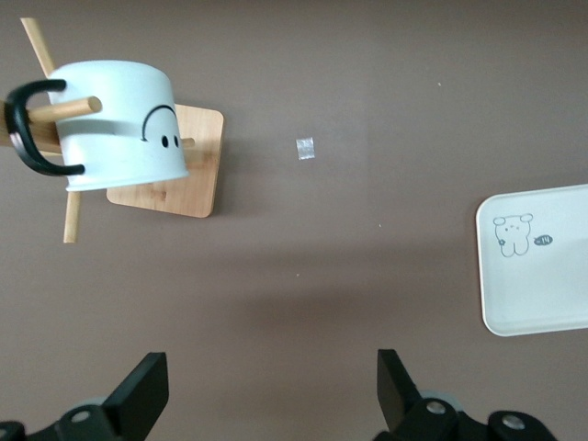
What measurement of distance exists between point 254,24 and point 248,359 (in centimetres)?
51.0

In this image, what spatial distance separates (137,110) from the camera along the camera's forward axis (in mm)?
256

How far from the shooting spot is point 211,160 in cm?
52.4

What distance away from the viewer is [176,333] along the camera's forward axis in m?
0.565

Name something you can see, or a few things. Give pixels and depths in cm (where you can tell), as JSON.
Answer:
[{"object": "cup", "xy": [119, 123], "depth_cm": 25.1}, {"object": "wooden rack", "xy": [188, 179]}]

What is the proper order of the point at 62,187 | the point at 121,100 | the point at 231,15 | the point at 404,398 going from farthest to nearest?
the point at 62,187, the point at 231,15, the point at 121,100, the point at 404,398

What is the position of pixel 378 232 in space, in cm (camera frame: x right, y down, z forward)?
(12.3, 1.3, 54.2)

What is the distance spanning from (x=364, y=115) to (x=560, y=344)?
47.1cm

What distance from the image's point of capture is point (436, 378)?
0.563 meters

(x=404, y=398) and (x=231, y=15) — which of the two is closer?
(x=404, y=398)

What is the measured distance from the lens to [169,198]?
531 mm

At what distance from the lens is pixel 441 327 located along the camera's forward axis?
554 mm

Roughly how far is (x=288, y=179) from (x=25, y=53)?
0.434 metres

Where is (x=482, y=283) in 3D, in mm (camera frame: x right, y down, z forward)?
(285, 90, 543)

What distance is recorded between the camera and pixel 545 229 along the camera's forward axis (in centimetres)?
53.4

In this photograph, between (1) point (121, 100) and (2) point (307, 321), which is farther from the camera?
(2) point (307, 321)

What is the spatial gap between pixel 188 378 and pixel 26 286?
299 millimetres

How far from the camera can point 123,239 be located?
21.72 inches
